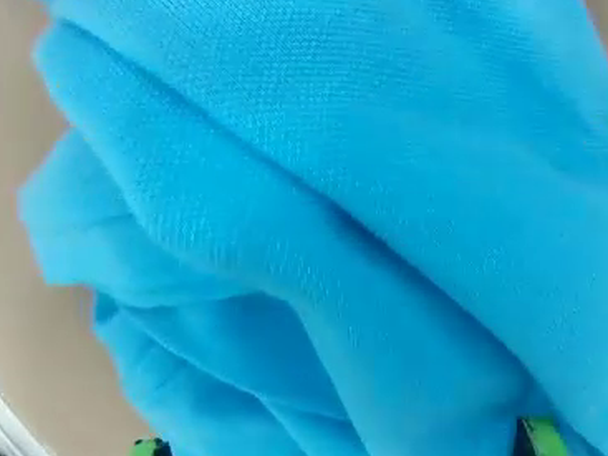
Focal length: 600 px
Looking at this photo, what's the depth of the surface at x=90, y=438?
I'd say 0.221 m.

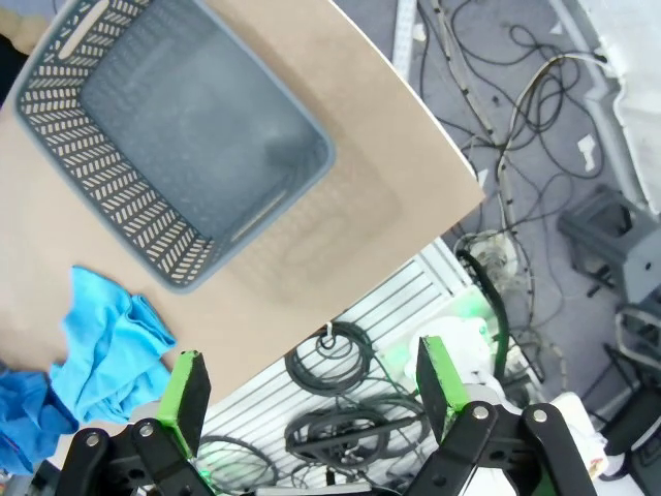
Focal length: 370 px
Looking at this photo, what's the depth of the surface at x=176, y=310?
I'd say 0.512 m.

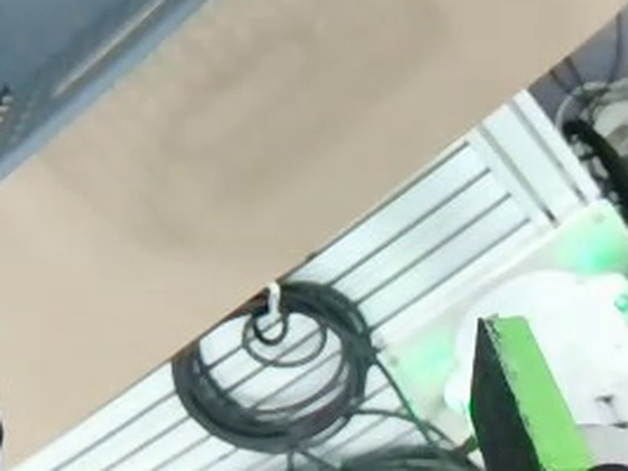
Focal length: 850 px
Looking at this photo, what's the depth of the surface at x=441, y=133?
I'd say 0.484 m.

